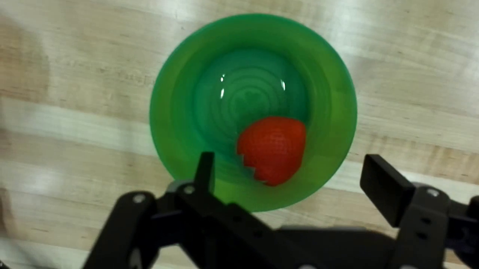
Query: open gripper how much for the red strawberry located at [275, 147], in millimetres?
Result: The real-world width of the red strawberry located at [275, 147] is close to 43 millimetres.
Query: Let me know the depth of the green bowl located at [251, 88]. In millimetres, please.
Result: From where the picture was taken, the green bowl located at [251, 88] is about 194 millimetres away.
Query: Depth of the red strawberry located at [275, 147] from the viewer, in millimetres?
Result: Seen from the camera, the red strawberry located at [275, 147] lies at a depth of 169 millimetres.
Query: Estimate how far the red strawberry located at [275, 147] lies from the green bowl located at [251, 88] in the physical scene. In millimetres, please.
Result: The straight-line distance between the green bowl located at [251, 88] and the red strawberry located at [275, 147] is 50 millimetres.
